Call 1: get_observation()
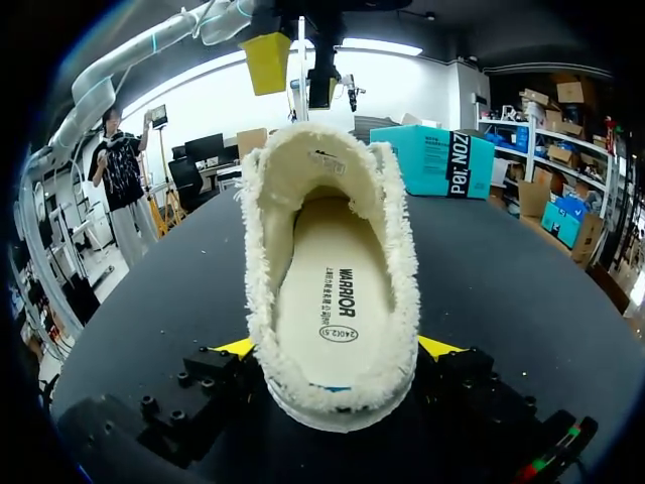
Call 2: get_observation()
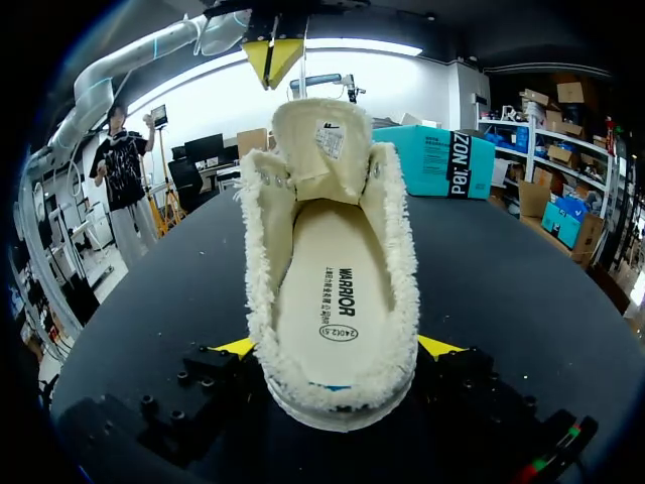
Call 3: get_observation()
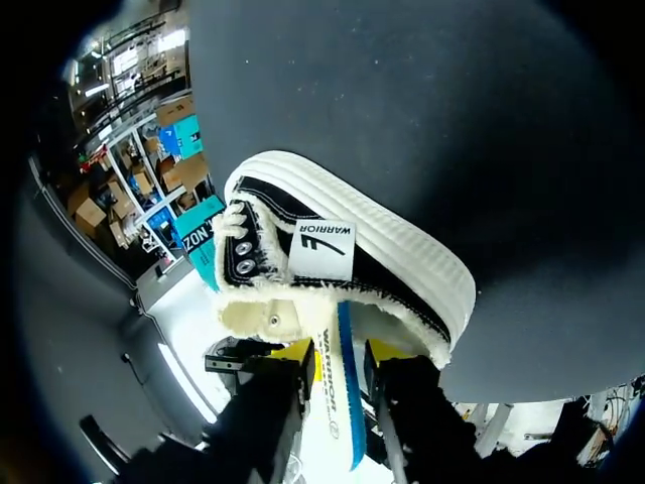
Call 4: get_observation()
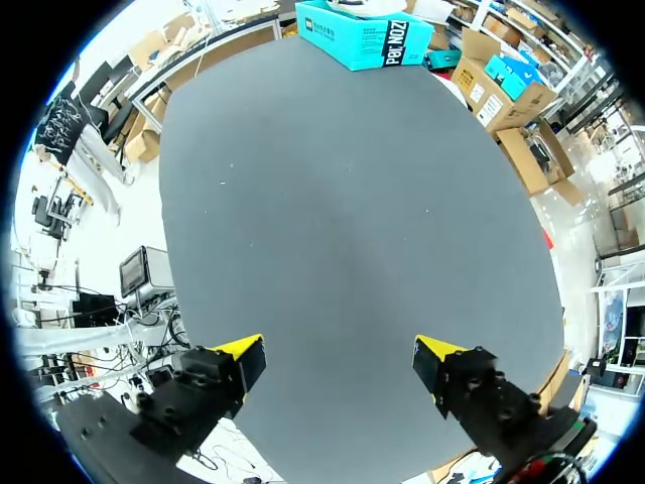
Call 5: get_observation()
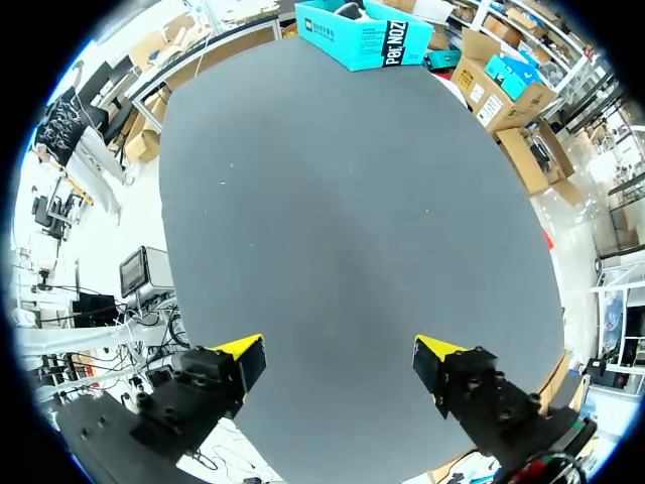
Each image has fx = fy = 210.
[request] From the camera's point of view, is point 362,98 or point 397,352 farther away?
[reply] Point 362,98
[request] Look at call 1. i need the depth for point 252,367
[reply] 7.9 centimeters
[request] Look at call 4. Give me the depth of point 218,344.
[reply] 25.9 centimeters
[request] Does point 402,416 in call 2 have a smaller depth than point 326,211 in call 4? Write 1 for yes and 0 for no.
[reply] 1
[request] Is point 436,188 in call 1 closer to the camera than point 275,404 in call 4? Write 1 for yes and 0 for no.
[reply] 0
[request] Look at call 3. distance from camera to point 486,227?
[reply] 8.5 centimeters
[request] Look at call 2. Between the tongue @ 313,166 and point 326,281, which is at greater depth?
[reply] The tongue @ 313,166
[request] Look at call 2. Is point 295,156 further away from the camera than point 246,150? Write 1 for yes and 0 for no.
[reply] 0
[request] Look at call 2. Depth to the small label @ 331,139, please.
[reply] 13.4 centimeters
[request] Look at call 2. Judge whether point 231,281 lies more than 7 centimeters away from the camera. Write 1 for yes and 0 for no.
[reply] 1
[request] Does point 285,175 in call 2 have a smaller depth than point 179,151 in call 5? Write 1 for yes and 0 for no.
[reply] 1
